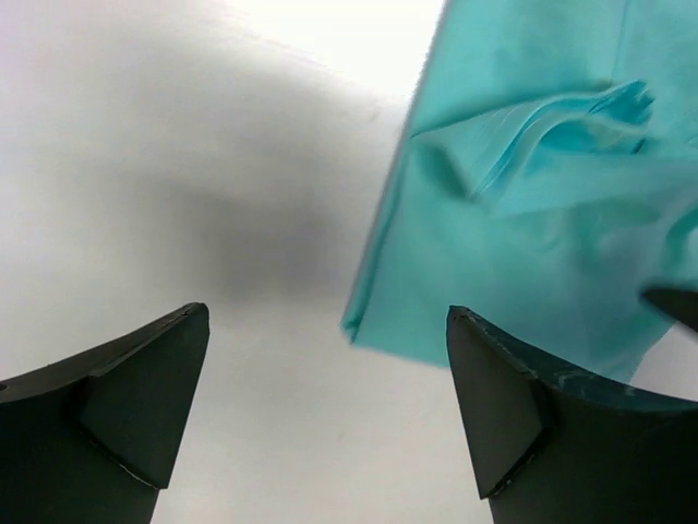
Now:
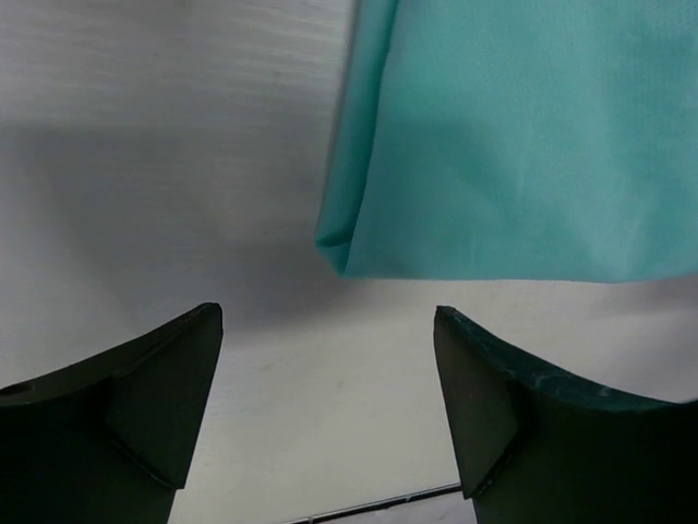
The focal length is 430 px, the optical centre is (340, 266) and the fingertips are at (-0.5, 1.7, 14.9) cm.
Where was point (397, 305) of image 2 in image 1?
[389, 380]
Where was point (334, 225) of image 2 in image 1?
[353, 316]
